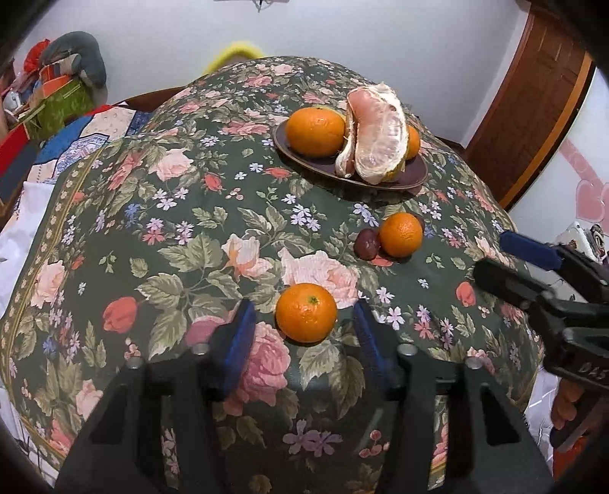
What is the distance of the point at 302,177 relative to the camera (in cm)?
22.3

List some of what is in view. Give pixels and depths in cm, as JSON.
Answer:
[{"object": "tangerine", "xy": [306, 312], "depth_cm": 11.2}, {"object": "floral tabletop", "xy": [183, 243], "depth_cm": 14.1}]

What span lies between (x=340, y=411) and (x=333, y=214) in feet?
0.508

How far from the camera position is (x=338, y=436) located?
3.49 inches

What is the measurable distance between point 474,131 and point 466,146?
194 mm

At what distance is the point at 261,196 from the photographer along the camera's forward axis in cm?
19.3

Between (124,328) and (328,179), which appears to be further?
(328,179)

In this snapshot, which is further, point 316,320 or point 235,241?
point 235,241

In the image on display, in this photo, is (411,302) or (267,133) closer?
(411,302)

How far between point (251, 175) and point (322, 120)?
0.305 ft

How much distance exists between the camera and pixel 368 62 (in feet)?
3.772

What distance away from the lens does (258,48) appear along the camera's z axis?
967 mm

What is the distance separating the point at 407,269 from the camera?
17.5cm

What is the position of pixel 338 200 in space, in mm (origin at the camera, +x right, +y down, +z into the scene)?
(31, -42, 216)

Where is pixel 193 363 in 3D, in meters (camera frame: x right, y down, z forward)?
(-0.038, 0.040, 0.066)

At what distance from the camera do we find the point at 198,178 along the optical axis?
187 millimetres

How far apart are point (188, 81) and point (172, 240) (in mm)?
1449

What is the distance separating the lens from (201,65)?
3.134 ft
